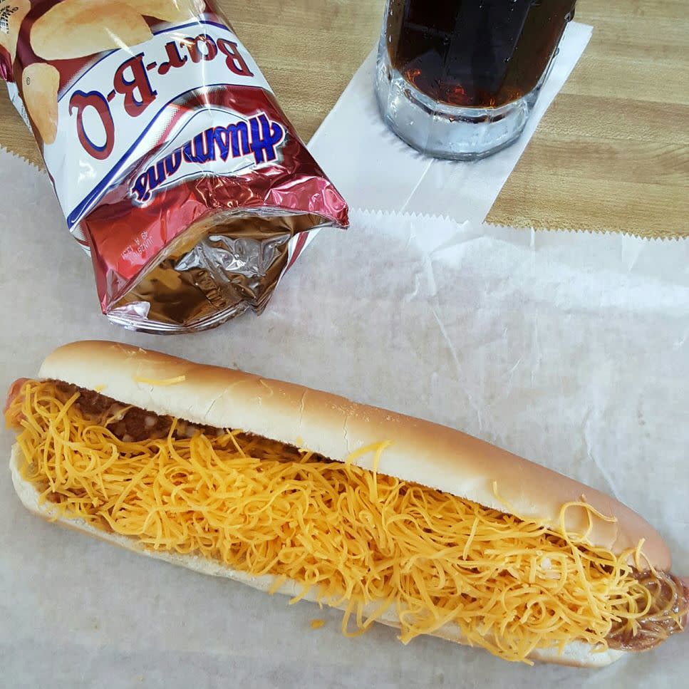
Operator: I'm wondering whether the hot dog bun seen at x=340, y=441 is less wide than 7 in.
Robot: yes
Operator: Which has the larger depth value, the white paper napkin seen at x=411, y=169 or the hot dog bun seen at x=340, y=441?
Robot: the white paper napkin
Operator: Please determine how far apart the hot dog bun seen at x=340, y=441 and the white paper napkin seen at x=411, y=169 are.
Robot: 16.1 cm
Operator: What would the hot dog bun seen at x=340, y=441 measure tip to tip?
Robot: 27.3 cm
